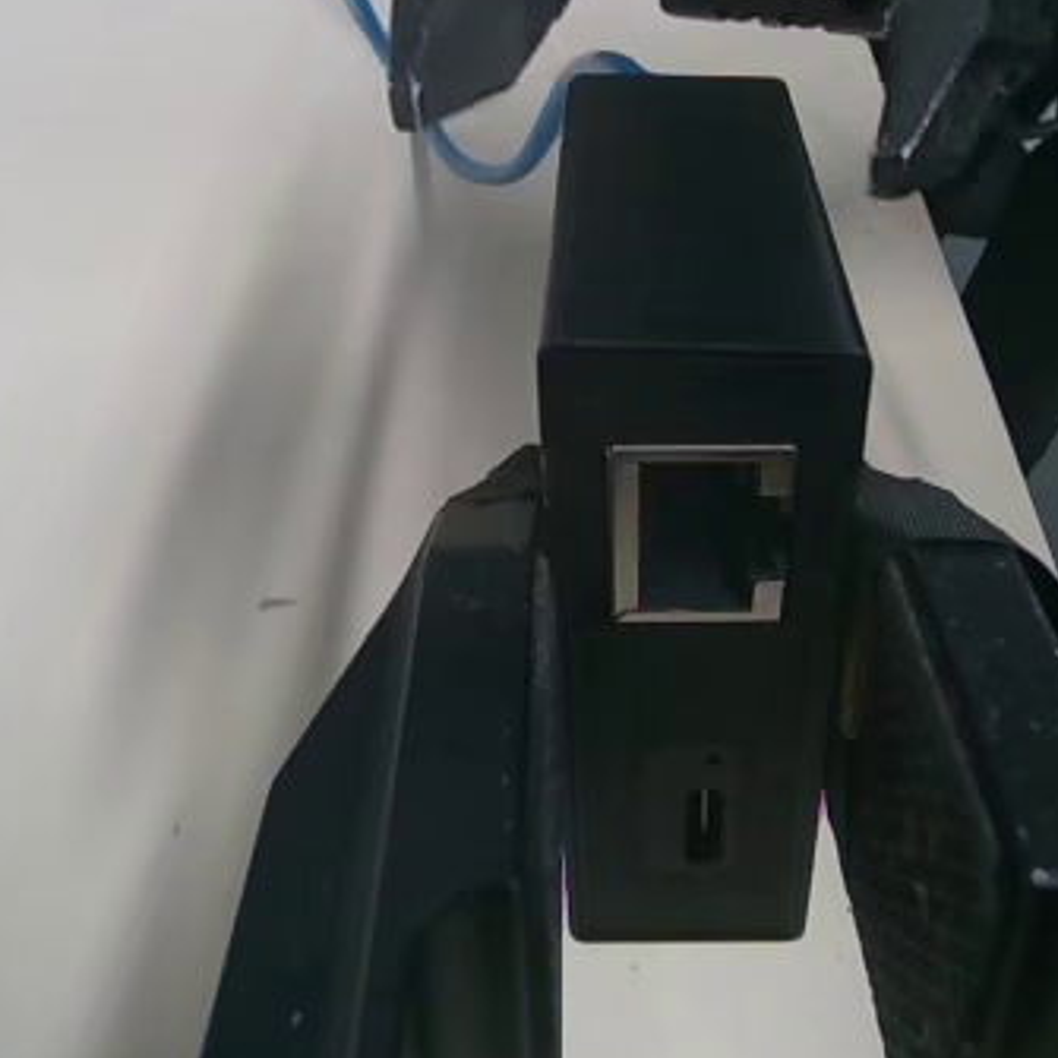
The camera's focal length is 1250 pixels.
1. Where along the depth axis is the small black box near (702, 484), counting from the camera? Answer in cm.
Around 7.9 cm.
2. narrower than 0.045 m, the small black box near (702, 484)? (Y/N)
Y.
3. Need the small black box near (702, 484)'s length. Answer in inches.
Around 2.8 in.
